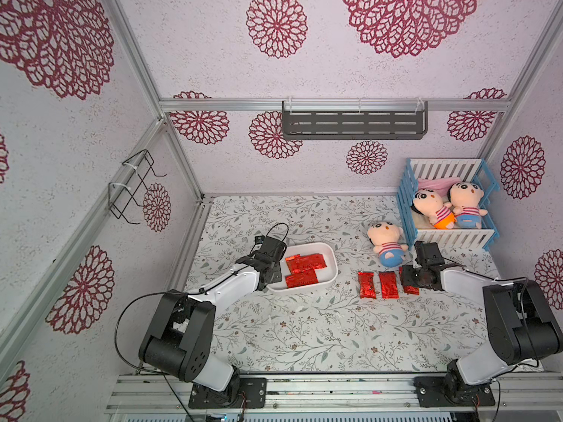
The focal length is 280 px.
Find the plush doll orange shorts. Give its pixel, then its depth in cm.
(429, 203), 103.0 cm
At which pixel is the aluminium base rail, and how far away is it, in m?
(135, 393), 0.765 m
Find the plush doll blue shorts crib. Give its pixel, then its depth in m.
(465, 197), 1.020 m
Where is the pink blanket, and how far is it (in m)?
(441, 186), 1.117 m
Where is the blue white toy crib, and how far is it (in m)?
(444, 203), 1.053 m
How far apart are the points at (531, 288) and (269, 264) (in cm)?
53.3
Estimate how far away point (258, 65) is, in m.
0.872
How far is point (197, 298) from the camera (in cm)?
48.5
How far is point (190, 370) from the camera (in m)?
0.445
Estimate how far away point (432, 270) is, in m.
0.718
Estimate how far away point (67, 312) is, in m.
0.627
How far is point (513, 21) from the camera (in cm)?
78.8
